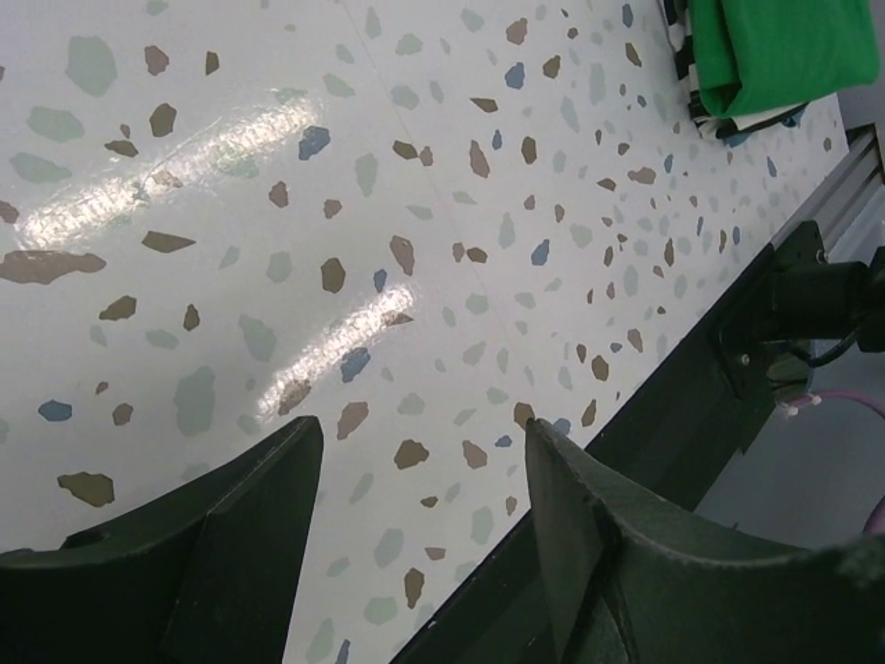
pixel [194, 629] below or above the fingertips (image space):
below
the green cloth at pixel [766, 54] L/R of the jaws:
right
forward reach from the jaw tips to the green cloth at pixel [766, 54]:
28.8 cm
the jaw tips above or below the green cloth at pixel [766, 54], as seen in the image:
below
